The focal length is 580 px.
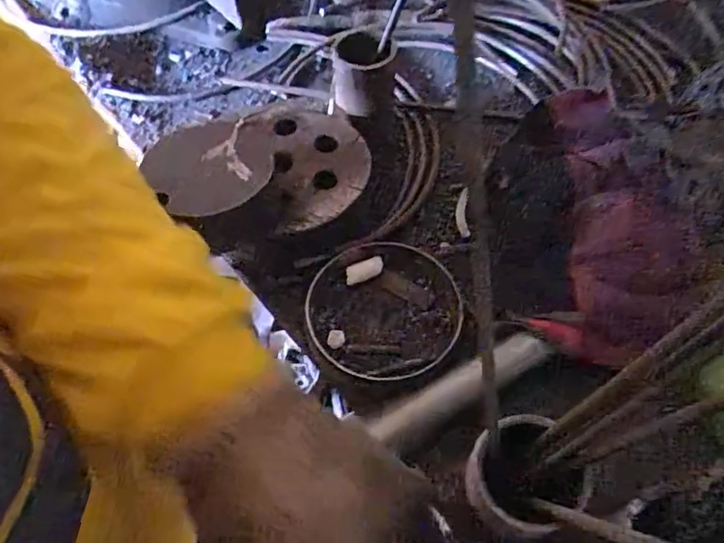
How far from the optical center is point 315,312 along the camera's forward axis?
0.347 meters

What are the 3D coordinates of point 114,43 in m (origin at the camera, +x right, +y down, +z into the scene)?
(-0.211, -0.194, 0.491)

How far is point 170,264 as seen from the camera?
8.80 inches

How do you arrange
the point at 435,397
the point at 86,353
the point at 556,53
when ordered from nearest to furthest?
the point at 86,353 → the point at 435,397 → the point at 556,53

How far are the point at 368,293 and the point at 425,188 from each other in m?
0.094

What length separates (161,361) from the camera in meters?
0.207

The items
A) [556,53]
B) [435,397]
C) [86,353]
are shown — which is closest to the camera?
[86,353]

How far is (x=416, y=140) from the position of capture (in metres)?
0.427

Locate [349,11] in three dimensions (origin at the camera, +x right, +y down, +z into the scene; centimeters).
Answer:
(-1.0, -22.0, 48.7)

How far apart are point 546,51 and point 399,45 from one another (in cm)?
12.0

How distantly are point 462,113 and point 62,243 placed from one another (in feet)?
1.013

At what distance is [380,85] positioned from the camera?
45.1 centimetres

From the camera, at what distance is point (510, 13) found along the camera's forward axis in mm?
484

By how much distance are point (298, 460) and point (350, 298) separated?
15.9 centimetres

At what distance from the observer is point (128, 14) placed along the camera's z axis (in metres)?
0.480

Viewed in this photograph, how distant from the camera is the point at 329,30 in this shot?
473 millimetres

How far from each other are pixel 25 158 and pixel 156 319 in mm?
83

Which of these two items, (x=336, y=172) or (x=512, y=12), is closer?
(x=336, y=172)

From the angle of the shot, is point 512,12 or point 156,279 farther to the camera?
point 512,12

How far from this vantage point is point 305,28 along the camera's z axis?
0.474 meters

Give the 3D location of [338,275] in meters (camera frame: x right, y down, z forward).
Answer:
(-0.014, 0.002, 0.358)

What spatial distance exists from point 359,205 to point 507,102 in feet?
0.496

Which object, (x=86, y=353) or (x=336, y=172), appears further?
(x=336, y=172)
